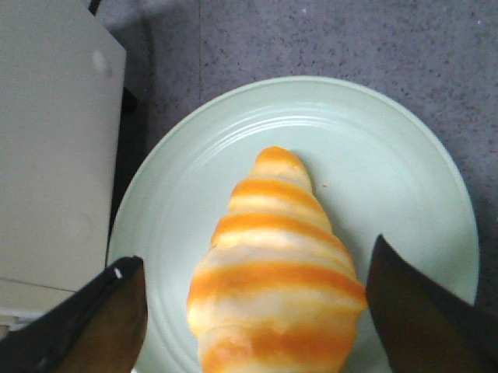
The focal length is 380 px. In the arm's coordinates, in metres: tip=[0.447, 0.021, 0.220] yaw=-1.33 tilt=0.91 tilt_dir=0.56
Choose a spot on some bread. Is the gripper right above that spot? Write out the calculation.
Bread: pixel (276, 272)
Where the gripper would land: (294, 303)
Error right in the image ≈ -0.006 m
Error up in the image ≈ 0.013 m
Image right, in the arm's axes = (cos(yaw), sin(yaw)) = (cos(-1.33), sin(-1.33)) = (0.238, -0.971)
Image up, in the arm's axes = (-sin(yaw), cos(yaw)) = (0.971, 0.238)
Move = error right · image right + error up · image up = -0.006 · (0.238, -0.971) + 0.013 · (0.971, 0.238) = (0.011, 0.009) m
Target = tip + move = (0.447, 0.021) + (0.011, 0.009) = (0.458, 0.030) m
Length of the move = √(0.011² + 0.009²) = 0.014 m
Lined up (within 0.02 m)? 0.014 < 0.02, so yes
